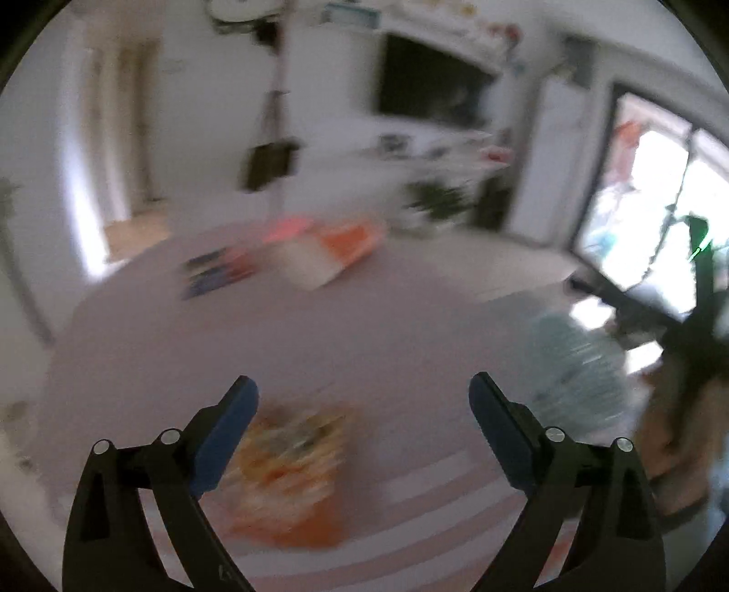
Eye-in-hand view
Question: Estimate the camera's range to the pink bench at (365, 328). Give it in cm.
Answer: ~27.3 cm.

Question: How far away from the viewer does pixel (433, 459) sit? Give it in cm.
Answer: ~17.8 cm.

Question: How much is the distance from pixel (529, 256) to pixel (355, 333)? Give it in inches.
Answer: ~96.2 in.

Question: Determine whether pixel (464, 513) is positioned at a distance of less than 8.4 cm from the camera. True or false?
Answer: False.

